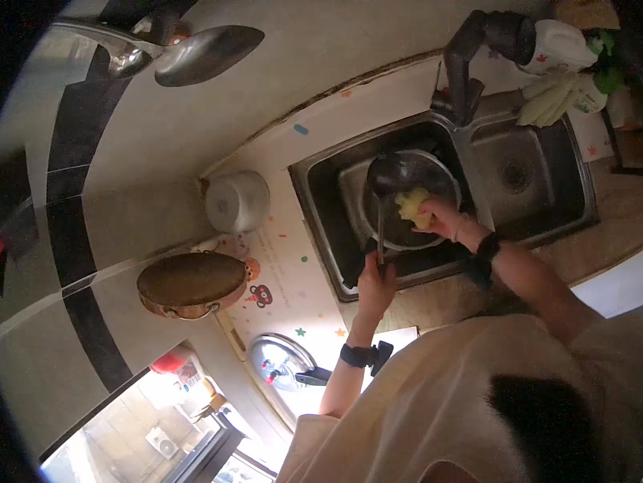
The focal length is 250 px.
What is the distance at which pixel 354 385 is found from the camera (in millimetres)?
401

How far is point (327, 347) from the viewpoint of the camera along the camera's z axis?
643 mm

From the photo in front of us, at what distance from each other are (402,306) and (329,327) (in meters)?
0.202

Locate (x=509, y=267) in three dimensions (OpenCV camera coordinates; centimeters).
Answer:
(31.0, 4.1, 32.2)

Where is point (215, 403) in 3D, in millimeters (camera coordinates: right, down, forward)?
(-355, 500, 606)

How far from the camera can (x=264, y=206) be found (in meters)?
0.622

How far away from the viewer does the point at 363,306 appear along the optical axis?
1.397 ft

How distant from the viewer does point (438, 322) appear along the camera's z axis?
0.506 metres

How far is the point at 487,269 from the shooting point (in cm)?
36.5

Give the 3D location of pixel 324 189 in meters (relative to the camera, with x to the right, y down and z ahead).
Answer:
(0.006, -0.162, 0.757)

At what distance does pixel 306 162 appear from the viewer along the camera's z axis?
57.0 centimetres

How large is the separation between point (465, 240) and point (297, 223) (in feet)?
1.258

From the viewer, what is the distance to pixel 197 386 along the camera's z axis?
0.587 meters

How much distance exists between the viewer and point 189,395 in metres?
0.556

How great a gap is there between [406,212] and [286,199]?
0.934 feet

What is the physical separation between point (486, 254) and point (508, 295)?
8.5cm
